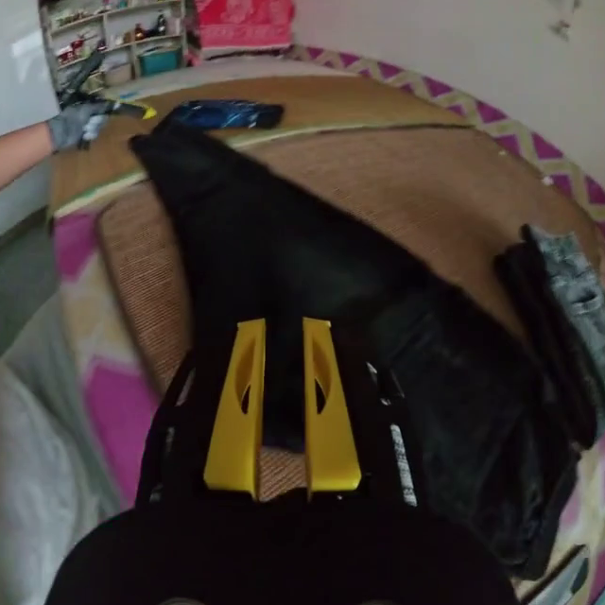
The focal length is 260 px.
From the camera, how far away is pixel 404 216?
0.665m

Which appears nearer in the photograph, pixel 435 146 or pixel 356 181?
pixel 356 181

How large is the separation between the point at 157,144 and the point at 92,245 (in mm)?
452

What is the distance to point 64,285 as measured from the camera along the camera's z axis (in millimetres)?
426

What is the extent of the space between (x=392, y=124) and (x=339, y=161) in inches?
25.89

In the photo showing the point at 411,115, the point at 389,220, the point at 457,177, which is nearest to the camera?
the point at 389,220

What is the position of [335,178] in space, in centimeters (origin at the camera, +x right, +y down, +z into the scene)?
(9.8, -35.7, 72.6)

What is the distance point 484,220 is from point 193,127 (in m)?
1.066

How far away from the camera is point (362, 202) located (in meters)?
0.671

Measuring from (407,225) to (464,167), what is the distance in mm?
703

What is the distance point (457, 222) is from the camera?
703mm

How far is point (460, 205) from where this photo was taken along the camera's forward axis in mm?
769

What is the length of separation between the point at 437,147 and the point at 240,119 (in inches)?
34.80

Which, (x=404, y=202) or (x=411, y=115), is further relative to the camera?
(x=411, y=115)

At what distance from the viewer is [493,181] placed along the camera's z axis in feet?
3.246

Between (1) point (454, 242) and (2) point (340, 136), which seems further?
(2) point (340, 136)

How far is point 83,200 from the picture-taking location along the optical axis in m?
0.560

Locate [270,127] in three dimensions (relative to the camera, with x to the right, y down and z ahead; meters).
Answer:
(-0.108, -0.673, 0.898)

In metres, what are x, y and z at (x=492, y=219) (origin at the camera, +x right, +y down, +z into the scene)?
(0.644, -0.287, 0.763)

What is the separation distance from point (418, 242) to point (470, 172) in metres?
0.725

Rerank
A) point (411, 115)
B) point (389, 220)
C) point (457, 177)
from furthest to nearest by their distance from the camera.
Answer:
point (411, 115) > point (457, 177) > point (389, 220)

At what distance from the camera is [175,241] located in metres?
0.519

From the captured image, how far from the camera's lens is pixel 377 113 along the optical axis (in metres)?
1.220
